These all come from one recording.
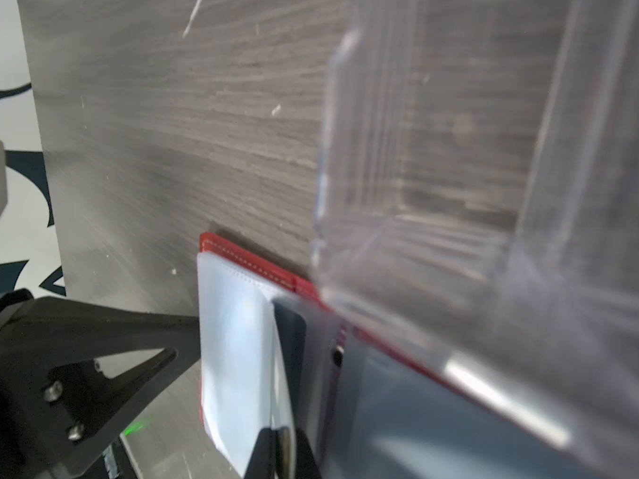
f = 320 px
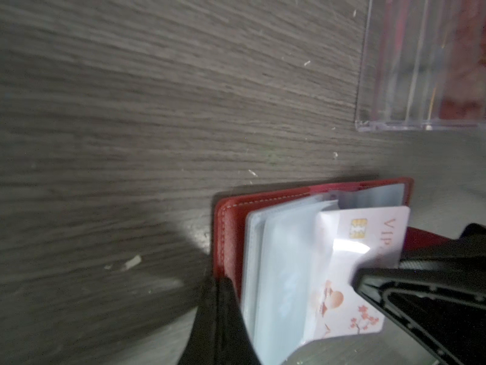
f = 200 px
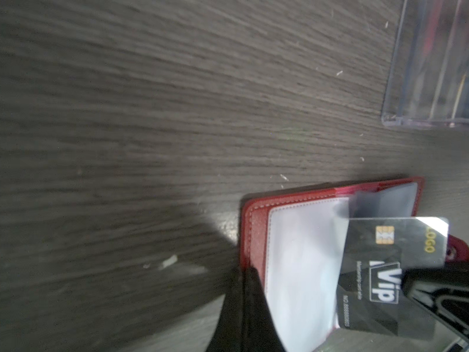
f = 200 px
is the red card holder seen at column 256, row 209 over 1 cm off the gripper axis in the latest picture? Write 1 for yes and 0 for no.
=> 1
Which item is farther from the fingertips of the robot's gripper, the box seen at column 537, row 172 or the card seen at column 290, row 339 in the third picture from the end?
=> the box
